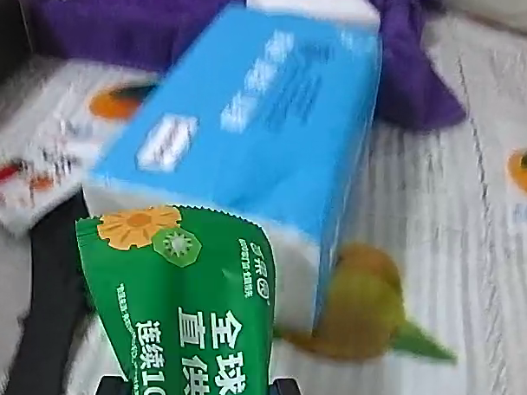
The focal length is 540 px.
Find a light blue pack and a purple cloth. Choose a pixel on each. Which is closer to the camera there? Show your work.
Light blue pack: at (256, 123), depth: about 19.3 cm
Purple cloth: at (141, 14), depth: about 30.7 cm
Depths: 19.3 < 30.7
Closer to the camera: light blue pack
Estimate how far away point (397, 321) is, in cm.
20.5
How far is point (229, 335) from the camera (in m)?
0.123
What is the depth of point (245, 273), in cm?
13.4
